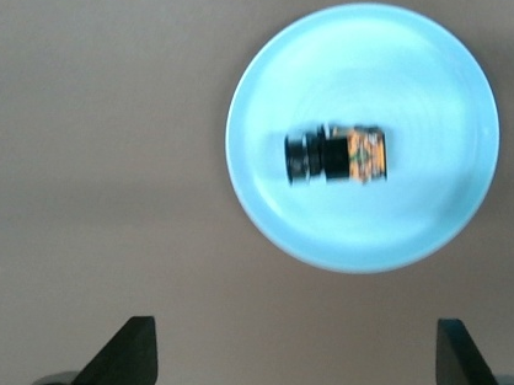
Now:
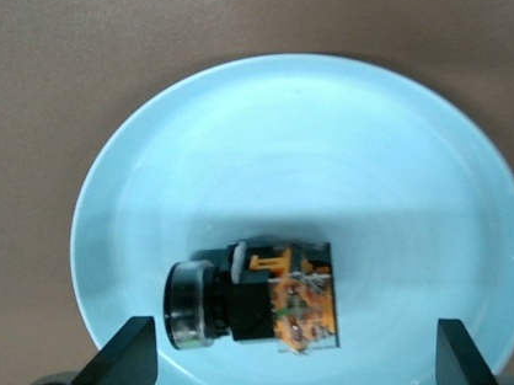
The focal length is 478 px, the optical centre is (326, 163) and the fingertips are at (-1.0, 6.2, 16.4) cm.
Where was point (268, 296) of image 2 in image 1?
[346, 146]
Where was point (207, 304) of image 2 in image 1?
[310, 154]
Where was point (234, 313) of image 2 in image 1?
[326, 158]
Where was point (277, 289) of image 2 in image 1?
[351, 142]
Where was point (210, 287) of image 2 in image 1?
[311, 143]
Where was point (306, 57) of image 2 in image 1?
[360, 6]
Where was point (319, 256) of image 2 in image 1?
[373, 128]
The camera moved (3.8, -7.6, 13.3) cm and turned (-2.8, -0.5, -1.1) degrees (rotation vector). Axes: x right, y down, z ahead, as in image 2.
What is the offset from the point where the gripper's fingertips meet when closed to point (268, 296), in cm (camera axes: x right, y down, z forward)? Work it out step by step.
In image 1: (346, 146)
Lens distortion: small
Corrected for the turn = (346, 146) rotated by (2.8, 0.5, 1.1) degrees = (351, 123)
Shift in y = 123 − 296 = -173 px
Pixels from centre = 123 − 163 = -40 px
Depth = (focal length × move down − pixels from centre × move ahead) ÷ shift = (478 × (-7.6) − (-40) × 13.3) ÷ (-173) = (-3632.8 − (-532)) ÷ (-173) = -3100.8 ÷ (-173) = 17.9 cm
Right of the camera = (x − centre x) × depth ÷ focal length = (268 − 326) × 17.9 ÷ 478 = -2.2 cm
Down from the camera = (y − centre y) × depth ÷ focal length = (296 − 163) × 17.9 ÷ 478 = 5.0 cm
Offset = (right, down, depth) − fingertips = (-2.2, 5.0, 17.9) − (-1.0, 6.2, 16.4) = (-1.2, -1.2, 1.5) cm
Is that point where the fingertips would close? no
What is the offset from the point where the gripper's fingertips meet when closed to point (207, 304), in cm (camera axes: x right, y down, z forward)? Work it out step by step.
In image 1: (310, 154)
Lens distortion: small
Corrected for the turn = (310, 154) rotated by (2.8, 0.5, 1.1) degrees = (315, 130)
Shift in y = 130 − 304 = -174 px
Pixels from centre = 130 − 163 = -33 px
Depth = (focal length × move down − pixels from centre × move ahead) ÷ shift = (478 × (-7.6) − (-33) × 13.3) ÷ (-174) = (-3632.8 − (-438.9)) ÷ (-174) = -3193.9 ÷ (-174) = 18.4 cm
Right of the camera = (x − centre x) × depth ÷ focal length = (207 − 326) × 18.4 ÷ 478 = -4.6 cm
Down from the camera = (y − centre y) × depth ÷ focal length = (304 − 163) × 18.4 ÷ 478 = 5.4 cm
Offset = (right, down, depth) − fingertips = (-4.6, 5.4, 18.4) − (-1.0, 6.2, 16.4) = (-3.6, -0.8, 2.0) cm
Is that point where the fingertips would close? no
